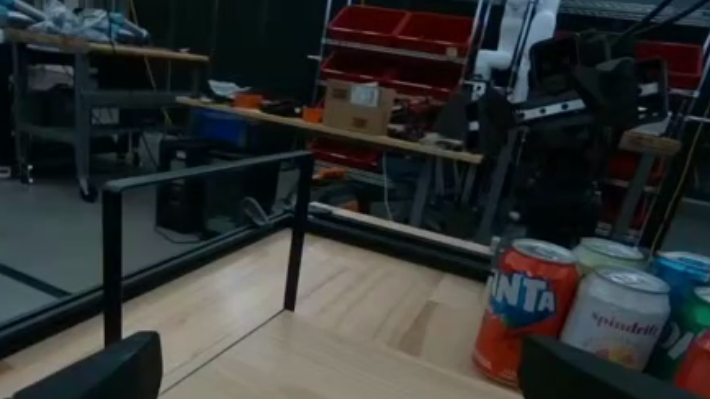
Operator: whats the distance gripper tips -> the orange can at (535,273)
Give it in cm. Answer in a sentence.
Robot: The Euclidean distance from the gripper fingertips to the orange can at (535,273) is 37.1 centimetres.
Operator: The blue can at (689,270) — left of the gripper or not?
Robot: No.
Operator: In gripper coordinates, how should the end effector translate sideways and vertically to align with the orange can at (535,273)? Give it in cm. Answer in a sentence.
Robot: Aligning the claw with the orange can at (535,273) in gripper coordinates takes 18.3 centimetres to the right and 9.6 centimetres down.
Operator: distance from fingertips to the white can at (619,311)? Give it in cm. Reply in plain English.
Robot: Distance from the fingertips to the white can at (619,311): 36.9 centimetres.
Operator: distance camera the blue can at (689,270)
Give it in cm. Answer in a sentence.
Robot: Seen from the camera, the blue can at (689,270) lies at a depth of 43.2 centimetres.
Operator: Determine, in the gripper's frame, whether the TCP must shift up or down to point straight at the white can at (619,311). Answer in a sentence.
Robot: To aim directly at the white can at (619,311), the end effector must shift, in its own frame, down.
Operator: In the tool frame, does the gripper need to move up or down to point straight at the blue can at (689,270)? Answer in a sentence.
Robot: For pointing at the blue can at (689,270), the required vertical shift in the gripper's frame is down.
